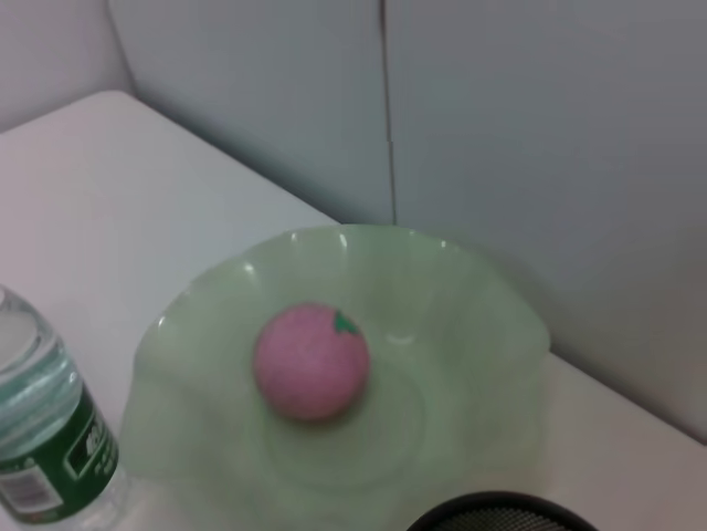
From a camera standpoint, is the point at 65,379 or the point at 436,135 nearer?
the point at 65,379

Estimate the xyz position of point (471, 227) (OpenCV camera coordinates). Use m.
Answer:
(0.069, -0.025, 0.419)

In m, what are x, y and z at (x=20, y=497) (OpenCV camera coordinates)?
(-0.153, 0.103, 0.303)

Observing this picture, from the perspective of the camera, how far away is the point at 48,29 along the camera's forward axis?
26.12 inches

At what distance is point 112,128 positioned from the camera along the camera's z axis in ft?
2.16

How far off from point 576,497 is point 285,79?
0.34 m

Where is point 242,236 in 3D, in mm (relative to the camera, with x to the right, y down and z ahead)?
(-91, -24, 516)

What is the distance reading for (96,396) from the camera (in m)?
0.41

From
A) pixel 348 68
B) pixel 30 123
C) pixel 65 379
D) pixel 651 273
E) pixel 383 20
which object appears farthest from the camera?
pixel 30 123

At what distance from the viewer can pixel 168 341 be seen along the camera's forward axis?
1.240 ft

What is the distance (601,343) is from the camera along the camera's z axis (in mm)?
384

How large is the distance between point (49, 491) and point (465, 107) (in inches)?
11.13

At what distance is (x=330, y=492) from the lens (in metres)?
0.35

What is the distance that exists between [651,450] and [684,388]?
0.04 meters

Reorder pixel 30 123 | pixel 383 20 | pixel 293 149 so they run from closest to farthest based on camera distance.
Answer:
pixel 383 20 < pixel 293 149 < pixel 30 123

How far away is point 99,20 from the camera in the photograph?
27.14 inches

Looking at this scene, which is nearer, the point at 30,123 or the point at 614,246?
the point at 614,246

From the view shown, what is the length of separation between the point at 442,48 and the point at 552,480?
234 millimetres

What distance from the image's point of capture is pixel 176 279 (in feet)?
1.59

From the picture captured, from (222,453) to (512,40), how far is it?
10.16 inches

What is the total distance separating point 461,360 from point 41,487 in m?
0.22

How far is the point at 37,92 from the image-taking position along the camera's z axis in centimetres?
68.7

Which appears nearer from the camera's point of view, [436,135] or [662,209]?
[662,209]
